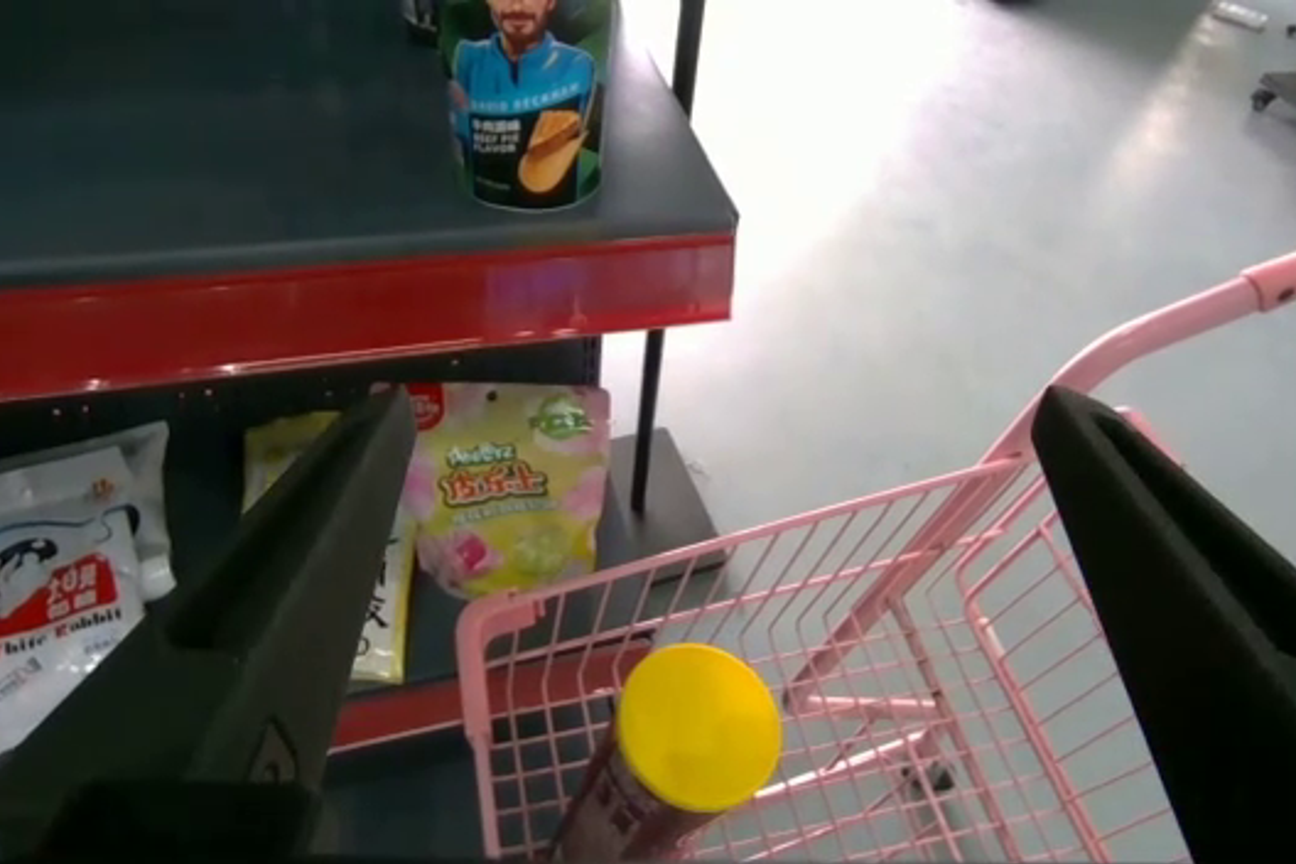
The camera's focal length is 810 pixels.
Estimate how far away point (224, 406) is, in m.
0.745
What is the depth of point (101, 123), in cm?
36.1
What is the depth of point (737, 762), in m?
0.321
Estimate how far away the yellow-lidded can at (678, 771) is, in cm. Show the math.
Physical span ≈ 5.8 cm
Opposite edges: (608, 739), (744, 801)
Span in the image = √((744 - 608)² + (801 - 739)²) = 149 px
Distance = focal length · physical span / span in the image = 810 · 5.8 / 149 = 31.5 cm
